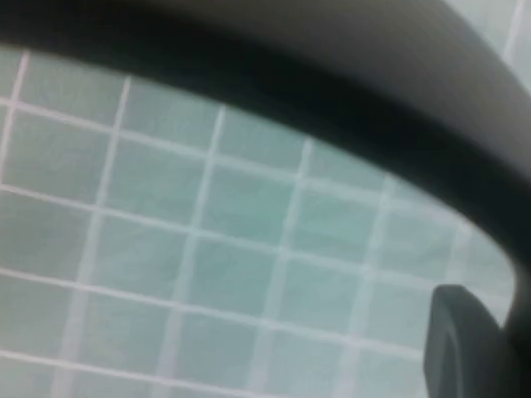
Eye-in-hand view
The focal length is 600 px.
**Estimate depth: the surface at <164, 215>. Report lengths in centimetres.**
29.0 centimetres

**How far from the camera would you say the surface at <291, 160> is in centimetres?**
29.3 centimetres

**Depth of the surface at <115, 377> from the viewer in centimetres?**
28.8 centimetres

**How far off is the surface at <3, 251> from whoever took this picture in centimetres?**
28.6 centimetres

